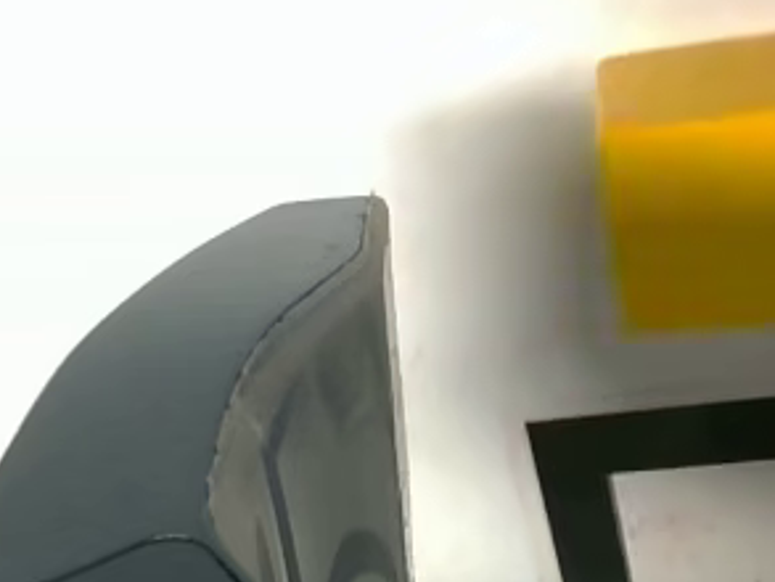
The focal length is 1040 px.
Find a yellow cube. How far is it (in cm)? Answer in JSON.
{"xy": [728, 136], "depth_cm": 16.8}
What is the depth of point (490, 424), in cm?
25.2
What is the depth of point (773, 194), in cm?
17.0
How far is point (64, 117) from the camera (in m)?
0.23
